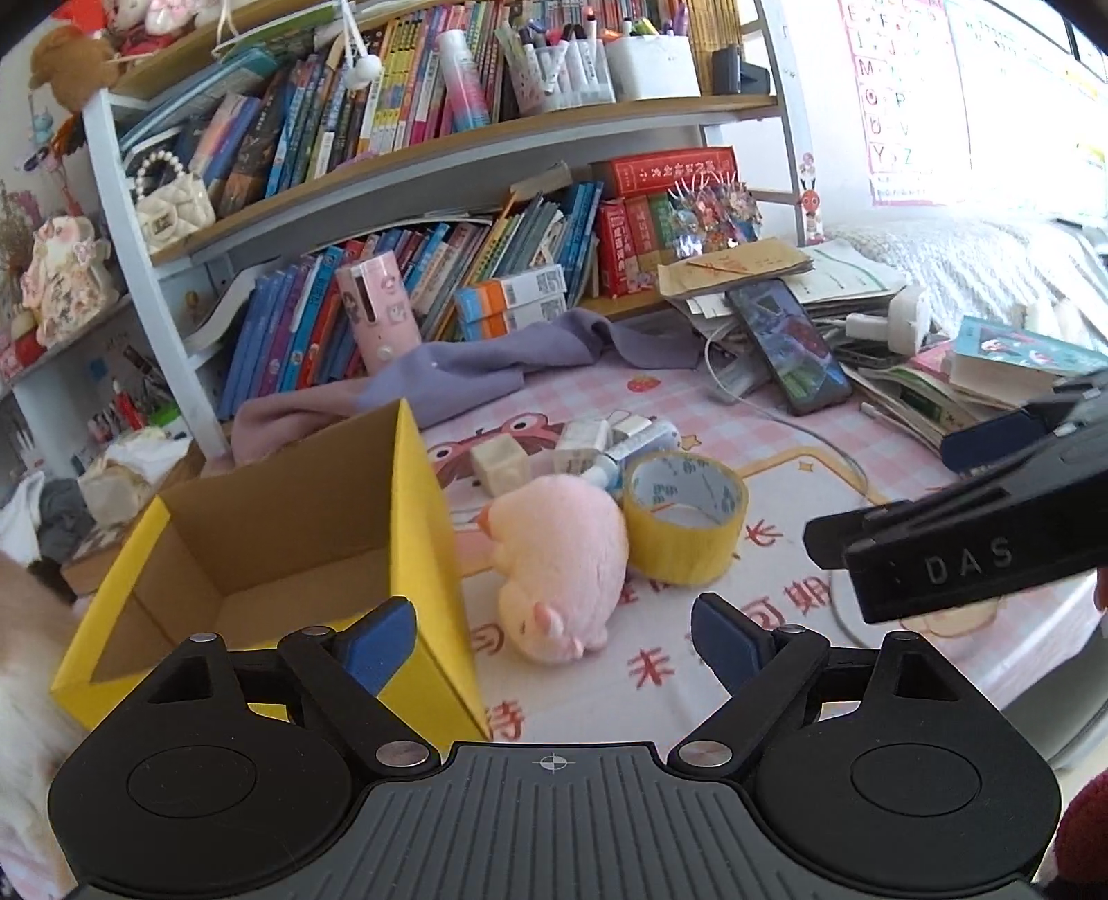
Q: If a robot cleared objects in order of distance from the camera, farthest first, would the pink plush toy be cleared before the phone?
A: no
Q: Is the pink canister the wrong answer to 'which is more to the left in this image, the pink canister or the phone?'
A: no
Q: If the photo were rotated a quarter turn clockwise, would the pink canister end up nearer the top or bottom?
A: top
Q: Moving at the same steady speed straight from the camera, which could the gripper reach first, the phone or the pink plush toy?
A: the pink plush toy
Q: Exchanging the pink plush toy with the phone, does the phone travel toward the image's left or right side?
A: left
